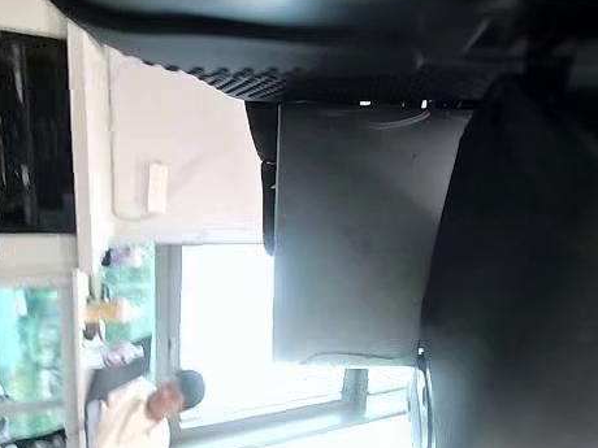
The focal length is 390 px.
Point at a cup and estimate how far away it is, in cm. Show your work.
Pixel: (354, 233)
Edge pixels: (360, 364), (373, 106)
Apparent size = √((373 - 360)² + (364 - 106)²) = 258 px
True size ≈ 5.9 cm
Distance = focal length · true size / apparent size = 390 · 5.9 / 258 = 8.9 cm
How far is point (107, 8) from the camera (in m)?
0.047
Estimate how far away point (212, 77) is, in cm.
6.8
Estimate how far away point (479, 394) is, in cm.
6.0
